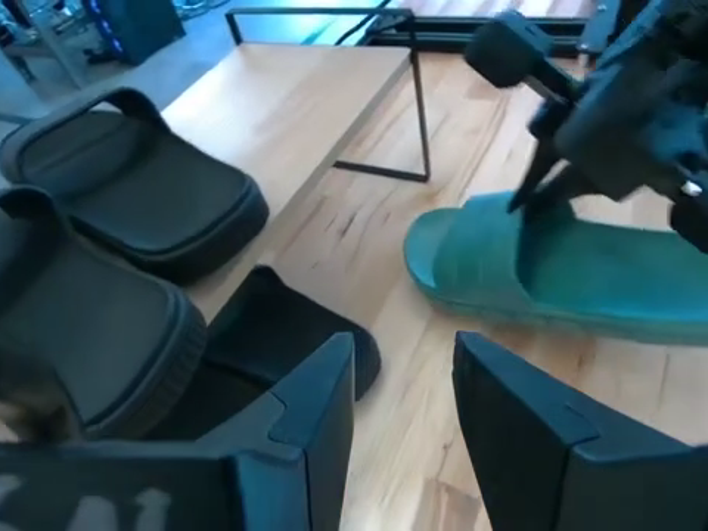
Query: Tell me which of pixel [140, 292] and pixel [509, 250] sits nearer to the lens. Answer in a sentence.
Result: That would be pixel [140, 292].
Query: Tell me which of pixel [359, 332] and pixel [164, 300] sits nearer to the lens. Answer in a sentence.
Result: That would be pixel [164, 300].
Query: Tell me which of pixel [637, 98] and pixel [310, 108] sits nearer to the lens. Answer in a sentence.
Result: That would be pixel [637, 98].
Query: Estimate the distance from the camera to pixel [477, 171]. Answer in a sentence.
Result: I'd say 20.5 inches.
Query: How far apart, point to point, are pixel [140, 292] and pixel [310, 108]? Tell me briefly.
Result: ~8.5 inches
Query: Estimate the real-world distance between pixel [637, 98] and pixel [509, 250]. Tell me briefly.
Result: roughly 4.9 inches
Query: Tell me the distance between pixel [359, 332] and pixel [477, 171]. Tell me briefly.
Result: approx 9.6 inches
